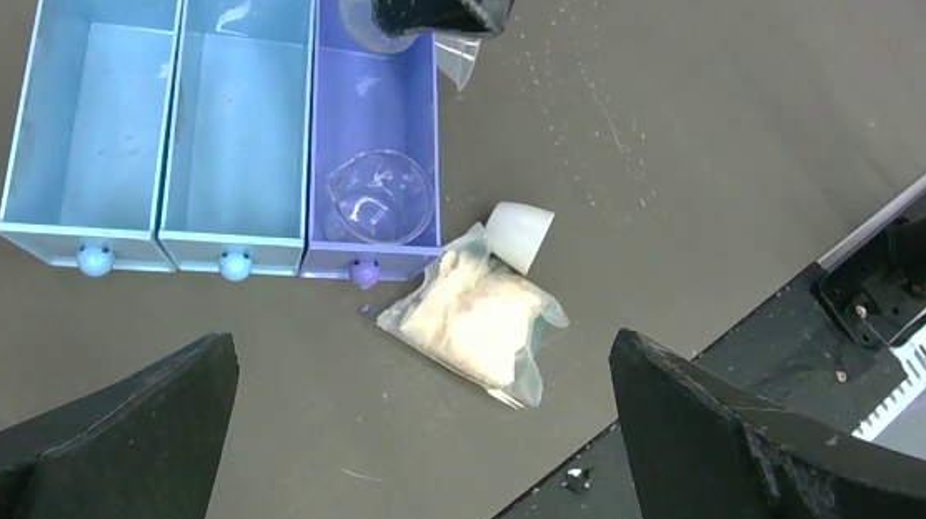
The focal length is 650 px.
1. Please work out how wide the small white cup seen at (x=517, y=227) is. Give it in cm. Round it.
4 centimetres
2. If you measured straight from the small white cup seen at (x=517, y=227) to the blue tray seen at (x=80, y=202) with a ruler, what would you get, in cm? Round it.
27 centimetres
